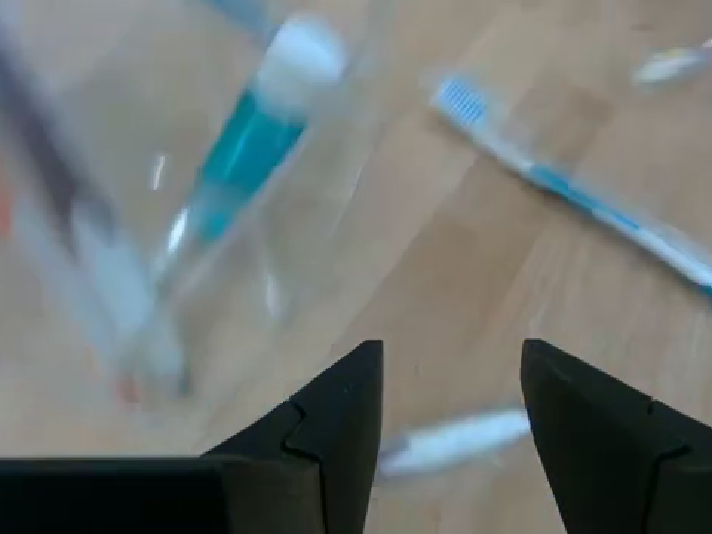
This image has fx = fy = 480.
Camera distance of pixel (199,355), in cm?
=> 18.6 cm
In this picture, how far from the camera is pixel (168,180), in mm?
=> 224 mm
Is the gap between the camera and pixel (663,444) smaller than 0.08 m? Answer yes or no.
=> yes
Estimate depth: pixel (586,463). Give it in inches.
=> 2.8 in
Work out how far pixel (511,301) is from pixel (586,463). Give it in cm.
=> 13.5 cm
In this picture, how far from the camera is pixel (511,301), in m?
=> 0.202 m
